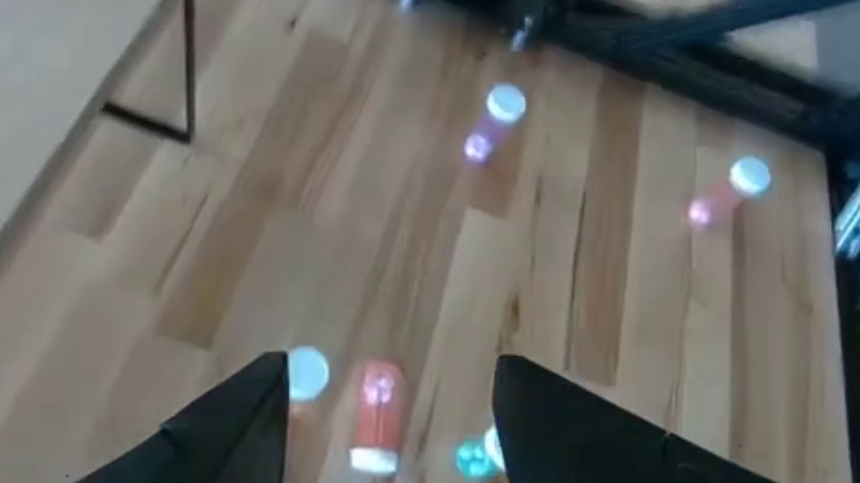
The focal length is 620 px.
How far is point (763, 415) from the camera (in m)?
0.434
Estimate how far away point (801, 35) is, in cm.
60.4
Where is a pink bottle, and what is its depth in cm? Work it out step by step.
Pixel: (746, 185)
Opposite edges: (695, 227), (764, 164)
Apparent size = √((764 - 695)² + (227 - 164)²) = 93 px
True size ≈ 6.8 cm
Depth = focal length · true size / apparent size = 620 · 6.8 / 93 = 45.3 cm
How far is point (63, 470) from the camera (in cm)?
33.6
